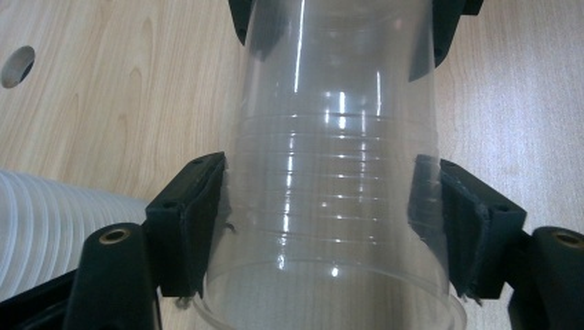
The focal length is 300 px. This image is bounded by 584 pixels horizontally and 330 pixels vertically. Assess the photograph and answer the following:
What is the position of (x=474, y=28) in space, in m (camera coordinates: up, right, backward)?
(0.076, 0.101, -0.165)

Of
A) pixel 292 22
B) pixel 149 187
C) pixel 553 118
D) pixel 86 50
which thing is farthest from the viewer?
pixel 86 50

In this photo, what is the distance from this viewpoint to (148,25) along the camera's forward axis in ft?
0.847

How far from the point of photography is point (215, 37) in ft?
0.746

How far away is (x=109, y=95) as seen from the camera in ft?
0.817

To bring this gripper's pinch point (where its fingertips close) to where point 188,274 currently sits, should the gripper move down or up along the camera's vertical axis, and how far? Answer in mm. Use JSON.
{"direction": "down", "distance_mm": 19}

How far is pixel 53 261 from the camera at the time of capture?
0.381 ft

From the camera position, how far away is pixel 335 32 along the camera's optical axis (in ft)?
0.267

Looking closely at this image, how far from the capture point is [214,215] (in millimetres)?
86

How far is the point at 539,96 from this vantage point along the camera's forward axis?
14.5cm

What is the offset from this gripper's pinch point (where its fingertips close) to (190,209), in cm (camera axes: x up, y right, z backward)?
(-0.3, -3.4, 4.1)

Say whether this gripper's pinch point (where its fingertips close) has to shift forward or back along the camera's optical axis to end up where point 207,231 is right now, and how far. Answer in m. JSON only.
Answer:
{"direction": "back", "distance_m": 0.031}

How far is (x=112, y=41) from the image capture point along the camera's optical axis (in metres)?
0.268

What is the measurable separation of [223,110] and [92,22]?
19.5 centimetres

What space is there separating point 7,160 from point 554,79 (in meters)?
0.408

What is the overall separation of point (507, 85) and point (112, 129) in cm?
26.7

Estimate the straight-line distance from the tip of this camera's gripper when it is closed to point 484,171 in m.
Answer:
0.088

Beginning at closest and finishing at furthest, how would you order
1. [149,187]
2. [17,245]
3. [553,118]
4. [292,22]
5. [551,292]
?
[551,292], [292,22], [17,245], [553,118], [149,187]

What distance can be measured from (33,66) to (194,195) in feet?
1.122

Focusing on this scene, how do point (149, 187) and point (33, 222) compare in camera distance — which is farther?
point (149, 187)

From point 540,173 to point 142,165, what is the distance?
0.235 metres

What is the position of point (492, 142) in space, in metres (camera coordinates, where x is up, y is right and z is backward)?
(0.011, 0.098, -0.146)

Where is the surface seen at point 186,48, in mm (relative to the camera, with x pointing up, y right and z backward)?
(92, -83, -234)

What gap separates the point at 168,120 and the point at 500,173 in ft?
0.683

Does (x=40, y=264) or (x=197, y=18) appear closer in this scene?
(x=40, y=264)

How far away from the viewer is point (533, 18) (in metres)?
0.156

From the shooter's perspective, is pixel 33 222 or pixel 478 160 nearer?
pixel 33 222
